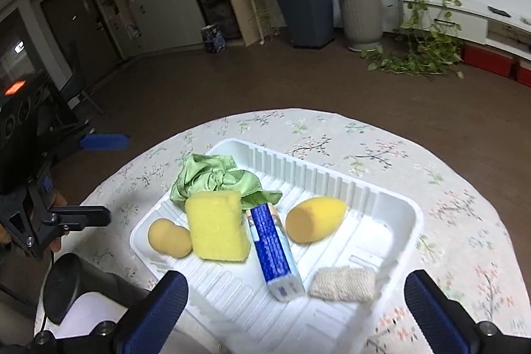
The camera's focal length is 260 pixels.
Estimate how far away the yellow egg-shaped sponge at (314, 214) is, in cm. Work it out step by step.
Actual span ≈ 3.8 cm
Opposite edges: (307, 200), (325, 236)
Apparent span = √((325 - 307)² + (236 - 200)²) = 40 px
Depth = focal length × actual span / apparent span = 260 × 3.8 / 40 = 24.7 cm
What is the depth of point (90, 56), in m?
3.077
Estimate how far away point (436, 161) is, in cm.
28.8
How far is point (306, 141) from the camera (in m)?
0.355
